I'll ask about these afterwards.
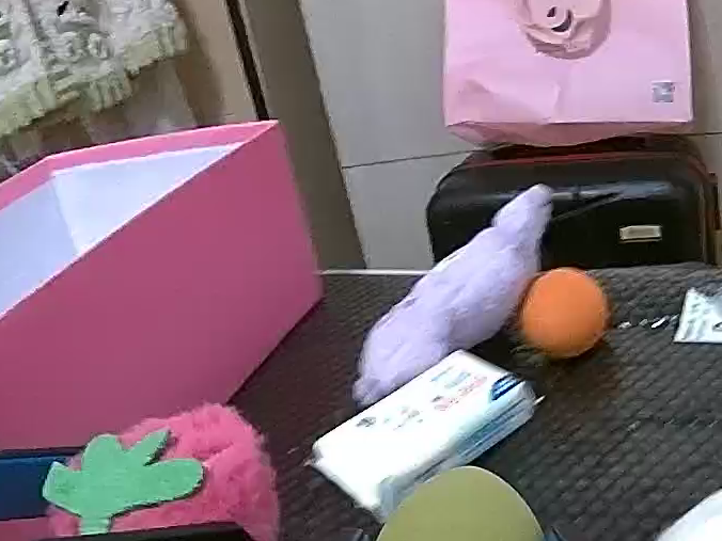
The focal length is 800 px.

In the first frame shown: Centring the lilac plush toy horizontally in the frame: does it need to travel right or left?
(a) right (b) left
(b) left
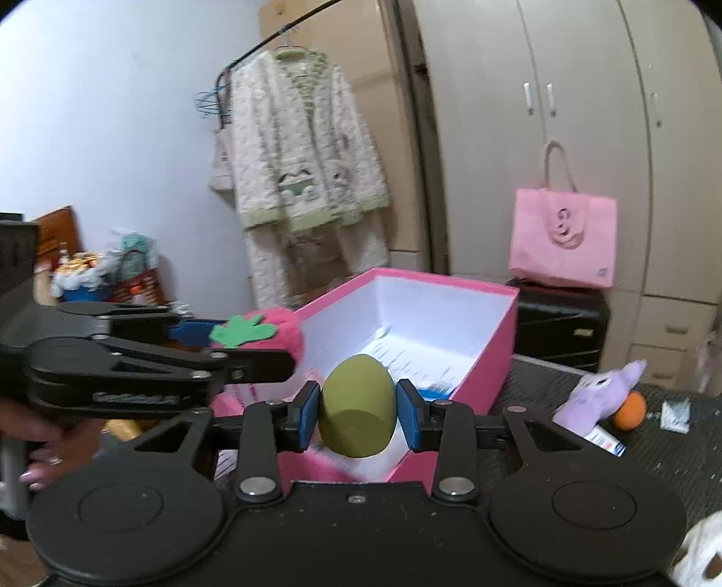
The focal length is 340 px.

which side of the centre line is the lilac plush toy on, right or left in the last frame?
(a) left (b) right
(b) right
